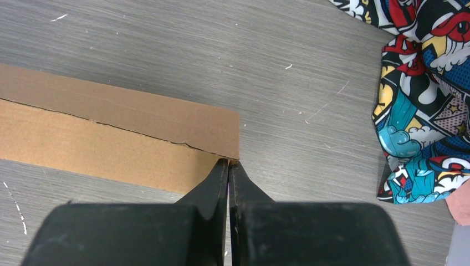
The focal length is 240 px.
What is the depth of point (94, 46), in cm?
34.4
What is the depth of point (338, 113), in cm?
37.2
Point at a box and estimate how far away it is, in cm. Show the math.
Location: (105, 131)
Endpoints: (106, 178), (123, 88)
Size in pixels = √((123 − 106)² + (178 − 88)²) = 92 px
Physical size ≈ 6.5 cm
Distance = focal length × physical size ÷ size in pixels = 240 × 6.5 ÷ 92 = 17.0 cm
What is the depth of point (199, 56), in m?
0.356
